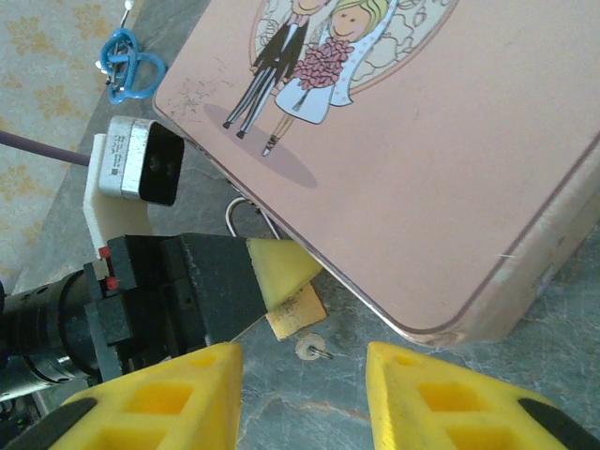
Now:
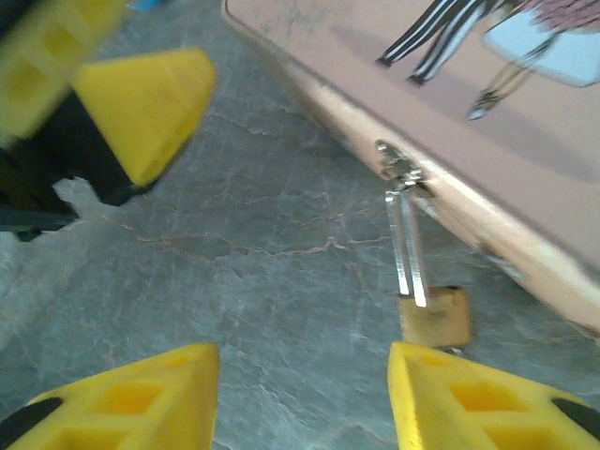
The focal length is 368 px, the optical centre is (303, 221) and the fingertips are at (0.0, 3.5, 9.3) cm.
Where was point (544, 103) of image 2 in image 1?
[298, 138]
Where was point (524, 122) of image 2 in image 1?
[287, 153]
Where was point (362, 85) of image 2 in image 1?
[214, 143]
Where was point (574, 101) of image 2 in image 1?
[311, 135]
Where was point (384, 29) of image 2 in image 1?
[229, 103]
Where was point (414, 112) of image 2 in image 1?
[237, 155]
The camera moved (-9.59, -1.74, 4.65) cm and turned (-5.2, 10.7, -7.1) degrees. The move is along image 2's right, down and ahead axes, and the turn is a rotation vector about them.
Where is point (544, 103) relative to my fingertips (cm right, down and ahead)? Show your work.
Match in image 1: (298, 138)
Lens distortion: small
With the camera's turn undone = (298, 138) rotated by (5.2, -10.7, 7.1) degrees = (240, 96)
Parallax in x = 240 - 544 = -304 px
Pixels from centre = 240 - 303 = -63 px
Depth = (focal length · move right - pixels from centre · move ahead) / parallax = (368 · (-9.59) - (-63) · 4.65) / (-304) = (-3529.12 - (-292.95)) / (-304) = -3236.17 / (-304) = 10.6 cm
Right of the camera = (x - centre x) · depth / focal length = (544 - 303) · 10.6 / 368 = 6.9 cm
Down from the camera = (y - centre y) · depth / focal length = (103 - 221) · 10.6 / 368 = -3.4 cm
From the fingertips = (right, down, depth) - fingertips = (6.9, -3.4, 10.6) - (0.0, 3.5, 9.3) = (6.9, -6.9, 1.3) cm
Is that point where the fingertips would close? no
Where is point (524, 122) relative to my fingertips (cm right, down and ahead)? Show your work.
Match in image 1: (287, 153)
Lens distortion: small
With the camera's turn undone = (287, 153) rotated by (5.2, -10.7, 7.1) degrees = (227, 110)
Parallax in x = 227 - 524 = -297 px
Pixels from centre = 227 - 303 = -76 px
Depth = (focal length · move right - pixels from centre · move ahead) / parallax = (368 · (-9.59) - (-76) · 4.65) / (-297) = (-3529.12 - (-353.4)) / (-297) = -3175.72 / (-297) = 10.7 cm
Right of the camera = (x - centre x) · depth / focal length = (524 - 303) · 10.7 / 368 = 6.4 cm
Down from the camera = (y - centre y) · depth / focal length = (122 - 221) · 10.7 / 368 = -2.9 cm
From the fingertips = (right, down, depth) - fingertips = (6.4, -2.9, 10.7) - (0.0, 3.5, 9.3) = (6.4, -6.4, 1.4) cm
Is that point where the fingertips would close? no
